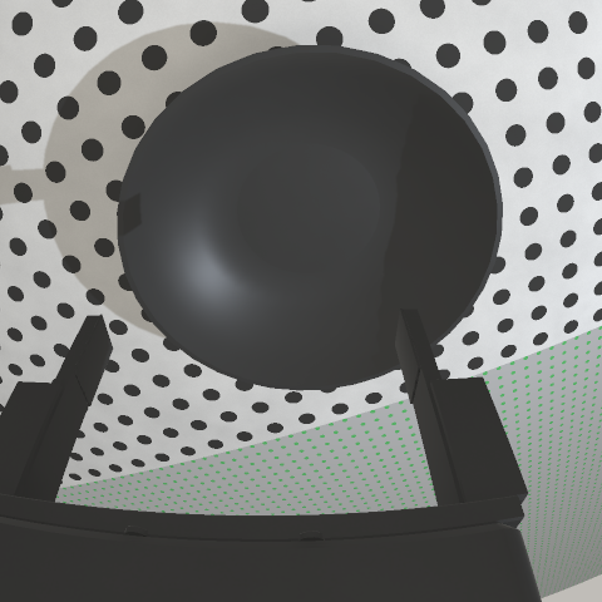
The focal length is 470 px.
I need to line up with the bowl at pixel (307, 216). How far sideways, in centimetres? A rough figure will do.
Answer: right by 2
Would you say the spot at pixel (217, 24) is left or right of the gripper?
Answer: left
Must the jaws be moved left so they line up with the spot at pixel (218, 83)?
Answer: yes
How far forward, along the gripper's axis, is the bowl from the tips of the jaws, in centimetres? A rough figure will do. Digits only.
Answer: 11
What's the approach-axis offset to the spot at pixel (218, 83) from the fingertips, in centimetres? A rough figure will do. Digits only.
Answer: 8
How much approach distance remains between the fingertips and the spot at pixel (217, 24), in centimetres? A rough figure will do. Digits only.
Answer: 12
